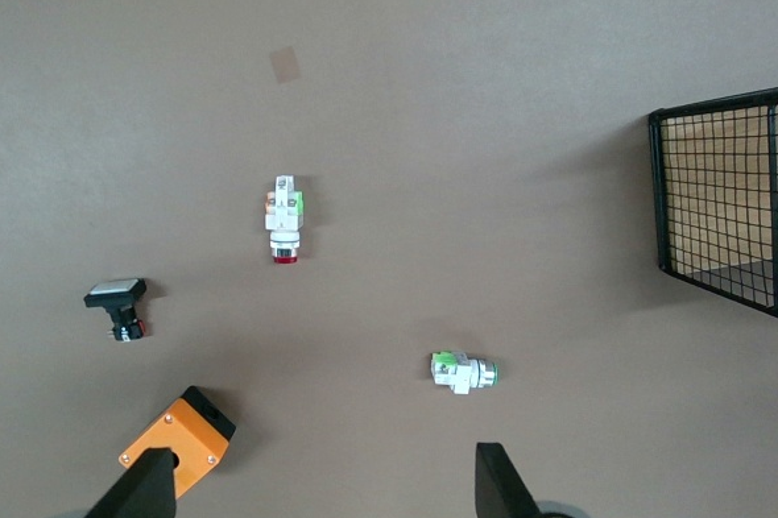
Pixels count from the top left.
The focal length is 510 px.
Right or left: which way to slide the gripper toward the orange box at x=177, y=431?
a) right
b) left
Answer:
b) left
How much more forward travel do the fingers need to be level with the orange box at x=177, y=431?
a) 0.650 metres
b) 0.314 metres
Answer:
b) 0.314 metres
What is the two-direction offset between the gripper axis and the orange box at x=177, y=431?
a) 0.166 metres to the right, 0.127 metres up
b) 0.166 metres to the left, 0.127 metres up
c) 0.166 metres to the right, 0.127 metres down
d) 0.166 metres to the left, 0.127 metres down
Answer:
d) 0.166 metres to the left, 0.127 metres down
